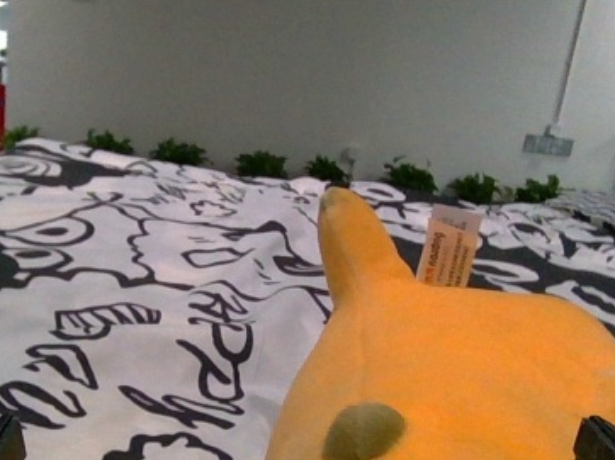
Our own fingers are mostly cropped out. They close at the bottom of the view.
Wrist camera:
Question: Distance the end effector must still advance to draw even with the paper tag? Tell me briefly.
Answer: About 6.9 in along the axis.

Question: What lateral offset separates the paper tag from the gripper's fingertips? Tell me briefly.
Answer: From here, 3.1 in to the right.

